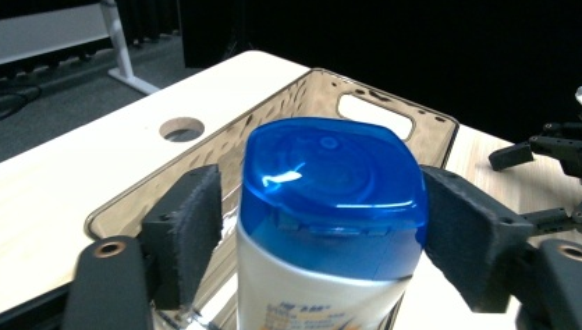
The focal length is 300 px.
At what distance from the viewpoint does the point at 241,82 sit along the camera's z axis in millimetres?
435

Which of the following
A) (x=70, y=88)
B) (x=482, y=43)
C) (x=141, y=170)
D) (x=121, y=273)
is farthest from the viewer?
(x=70, y=88)

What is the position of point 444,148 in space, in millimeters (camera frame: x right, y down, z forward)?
(130, -14, 255)

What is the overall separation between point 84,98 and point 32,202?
5.019ft

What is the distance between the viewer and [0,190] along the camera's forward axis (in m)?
0.255

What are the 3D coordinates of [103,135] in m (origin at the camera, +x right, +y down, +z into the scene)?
(-0.199, -0.031, 0.319)

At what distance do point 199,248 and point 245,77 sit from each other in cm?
40.0

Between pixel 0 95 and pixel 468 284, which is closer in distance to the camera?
pixel 468 284

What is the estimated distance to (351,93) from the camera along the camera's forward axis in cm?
32.2

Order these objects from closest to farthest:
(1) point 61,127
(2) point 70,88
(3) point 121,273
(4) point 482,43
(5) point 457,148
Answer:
(3) point 121,273
(5) point 457,148
(4) point 482,43
(1) point 61,127
(2) point 70,88

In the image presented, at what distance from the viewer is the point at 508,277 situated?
0.225 feet

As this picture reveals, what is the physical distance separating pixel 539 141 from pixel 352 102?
217 mm

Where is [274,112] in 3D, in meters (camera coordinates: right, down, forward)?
(-0.016, -0.051, 0.293)

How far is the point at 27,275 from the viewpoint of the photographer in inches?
8.14

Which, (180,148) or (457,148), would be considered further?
(457,148)

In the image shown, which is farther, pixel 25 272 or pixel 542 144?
pixel 542 144

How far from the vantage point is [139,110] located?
36.0cm

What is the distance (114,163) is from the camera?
291mm

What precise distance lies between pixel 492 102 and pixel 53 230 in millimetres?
914

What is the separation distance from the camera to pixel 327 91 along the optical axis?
0.333 meters

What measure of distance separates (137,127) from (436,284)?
0.332 meters

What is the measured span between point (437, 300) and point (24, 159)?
15.07 inches

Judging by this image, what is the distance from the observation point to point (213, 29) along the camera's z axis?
1.537 metres
